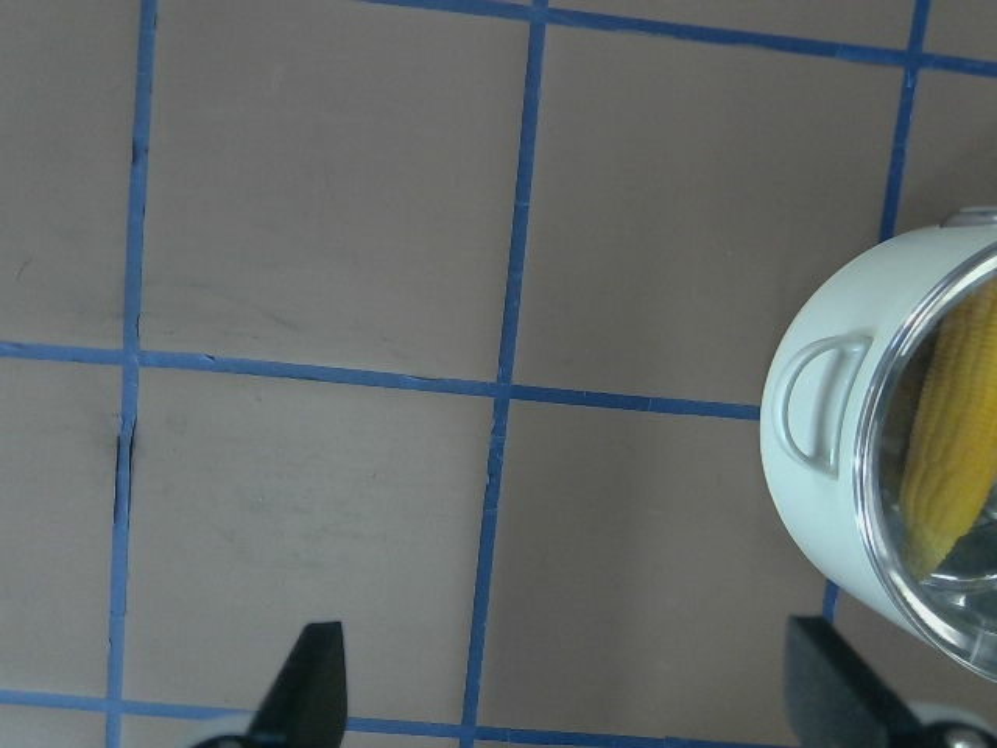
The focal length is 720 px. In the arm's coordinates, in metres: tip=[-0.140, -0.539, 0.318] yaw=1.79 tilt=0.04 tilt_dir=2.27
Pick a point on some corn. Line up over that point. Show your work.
Corn: at (951, 474)
Where the gripper would land: (506, 421)
Error right in the image ≈ 0.248 m
Error up in the image ≈ -0.022 m
Image right, in the arm's axes = (cos(yaw), sin(yaw)) = (cos(1.79), sin(1.79)) = (-0.217, 0.976)
Image up, in the arm's axes = (-sin(yaw), cos(yaw)) = (-0.976, -0.217)
Move = error right · image right + error up · image up = 0.248 · (-0.217, 0.976) + (-0.022) · (-0.976, -0.217) = (-0.032, 0.247) m
Target = tip + move = (-0.140, -0.539) + (-0.032, 0.247) = (-0.172, -0.292) m
Distance to move = √((-0.032)² + 0.247²) = 0.249 m
Already lined up (within 0.02 m)? 0.249 ≥ 0.02, so no
